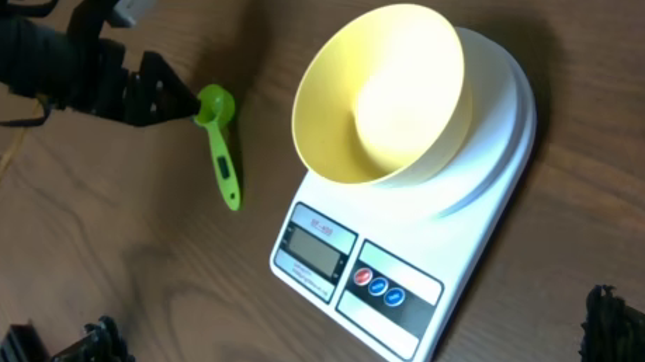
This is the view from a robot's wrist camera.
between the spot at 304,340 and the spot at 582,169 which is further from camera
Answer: The spot at 304,340.
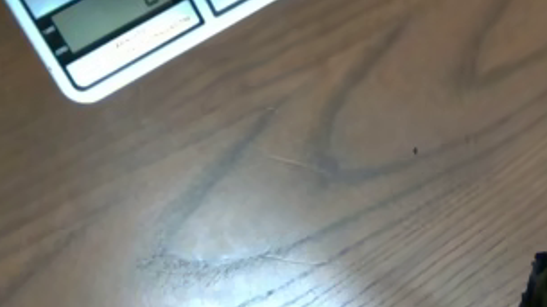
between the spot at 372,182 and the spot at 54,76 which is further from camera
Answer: The spot at 372,182.
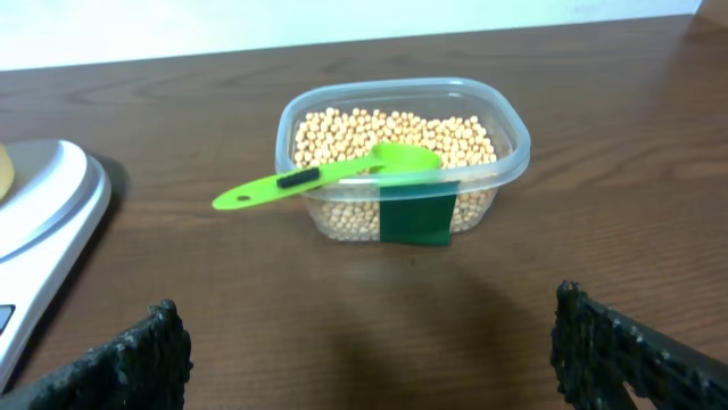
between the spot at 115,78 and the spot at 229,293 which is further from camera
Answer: The spot at 115,78.
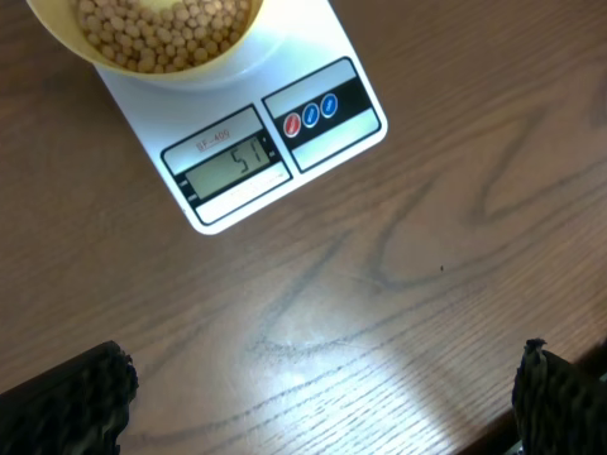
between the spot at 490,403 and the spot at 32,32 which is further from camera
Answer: The spot at 490,403.
